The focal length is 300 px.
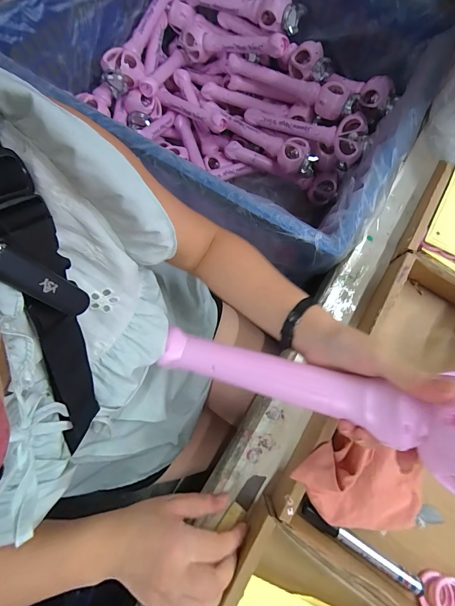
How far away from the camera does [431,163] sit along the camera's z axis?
0.435 metres

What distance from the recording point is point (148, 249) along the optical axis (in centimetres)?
25.4

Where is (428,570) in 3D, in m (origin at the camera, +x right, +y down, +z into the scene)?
(0.217, 0.278, 0.372)

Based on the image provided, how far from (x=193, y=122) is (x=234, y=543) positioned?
88.7cm

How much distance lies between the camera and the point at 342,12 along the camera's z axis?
601 mm

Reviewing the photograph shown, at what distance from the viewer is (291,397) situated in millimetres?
294

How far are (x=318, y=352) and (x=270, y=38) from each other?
2.381ft

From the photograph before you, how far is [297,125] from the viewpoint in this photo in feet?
2.365

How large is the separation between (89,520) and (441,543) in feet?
1.258

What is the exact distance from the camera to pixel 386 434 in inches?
9.85

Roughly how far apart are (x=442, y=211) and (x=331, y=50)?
53.1cm

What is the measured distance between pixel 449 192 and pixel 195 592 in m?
0.550

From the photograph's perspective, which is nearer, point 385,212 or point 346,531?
point 346,531

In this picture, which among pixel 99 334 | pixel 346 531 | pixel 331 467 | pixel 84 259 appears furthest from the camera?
pixel 346 531

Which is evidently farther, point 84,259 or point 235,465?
point 235,465

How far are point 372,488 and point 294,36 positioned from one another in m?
0.923

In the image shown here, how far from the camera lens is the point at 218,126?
2.404ft

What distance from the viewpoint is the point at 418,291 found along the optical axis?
428mm

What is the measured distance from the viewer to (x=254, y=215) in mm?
427

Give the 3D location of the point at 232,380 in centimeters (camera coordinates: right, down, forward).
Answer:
(0.6, 7.2, 32.0)

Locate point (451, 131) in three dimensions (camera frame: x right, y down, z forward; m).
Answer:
(0.341, -0.264, 0.409)

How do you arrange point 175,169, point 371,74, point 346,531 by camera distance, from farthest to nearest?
point 371,74, point 175,169, point 346,531

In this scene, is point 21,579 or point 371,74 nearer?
point 21,579
